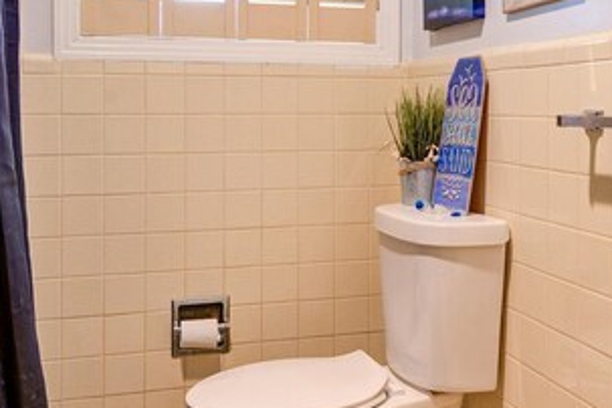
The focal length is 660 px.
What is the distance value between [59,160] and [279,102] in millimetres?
645

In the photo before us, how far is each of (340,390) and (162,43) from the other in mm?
1084

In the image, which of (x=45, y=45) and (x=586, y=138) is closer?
(x=586, y=138)

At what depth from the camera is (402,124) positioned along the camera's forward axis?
1790 mm

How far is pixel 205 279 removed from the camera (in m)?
1.98

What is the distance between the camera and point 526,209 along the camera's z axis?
1.45 metres

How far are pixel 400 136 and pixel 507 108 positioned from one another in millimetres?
399

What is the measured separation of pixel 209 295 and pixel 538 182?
3.38ft

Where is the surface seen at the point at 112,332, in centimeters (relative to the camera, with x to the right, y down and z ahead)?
(-55, 36, 194)

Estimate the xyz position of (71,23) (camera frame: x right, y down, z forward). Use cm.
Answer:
(-66, -51, 183)

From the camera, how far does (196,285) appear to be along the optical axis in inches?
77.9

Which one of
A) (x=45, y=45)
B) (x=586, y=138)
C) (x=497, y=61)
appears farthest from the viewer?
(x=45, y=45)

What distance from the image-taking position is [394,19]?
2.05 m

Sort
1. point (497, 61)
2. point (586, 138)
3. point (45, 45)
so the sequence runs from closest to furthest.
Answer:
point (586, 138) < point (497, 61) < point (45, 45)

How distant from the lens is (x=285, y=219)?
2.02m

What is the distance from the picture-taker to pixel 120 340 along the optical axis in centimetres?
194

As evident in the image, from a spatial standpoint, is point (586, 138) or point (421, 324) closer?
point (586, 138)

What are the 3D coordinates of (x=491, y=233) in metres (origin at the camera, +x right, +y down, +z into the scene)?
(0.42, 0.06, 1.49)

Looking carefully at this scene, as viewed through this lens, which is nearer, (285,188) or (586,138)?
(586,138)

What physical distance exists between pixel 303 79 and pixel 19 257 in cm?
99

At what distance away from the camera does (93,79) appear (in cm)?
184

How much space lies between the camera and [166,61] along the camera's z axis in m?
1.89

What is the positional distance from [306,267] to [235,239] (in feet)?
0.78
